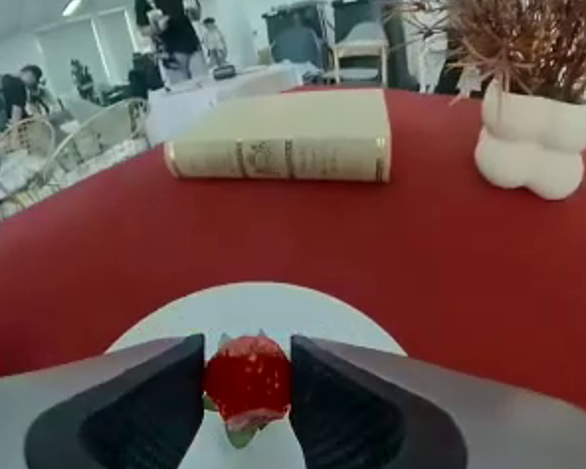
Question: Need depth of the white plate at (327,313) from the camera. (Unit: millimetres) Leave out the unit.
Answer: 147

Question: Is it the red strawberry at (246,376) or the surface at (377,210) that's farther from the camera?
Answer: surface at (377,210)

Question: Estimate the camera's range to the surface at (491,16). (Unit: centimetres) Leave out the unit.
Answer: 16.3

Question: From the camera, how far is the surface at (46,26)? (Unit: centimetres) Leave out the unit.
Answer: 294.5

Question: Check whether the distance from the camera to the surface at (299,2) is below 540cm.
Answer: Yes.

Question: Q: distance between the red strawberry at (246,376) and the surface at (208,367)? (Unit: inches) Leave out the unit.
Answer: 0.6

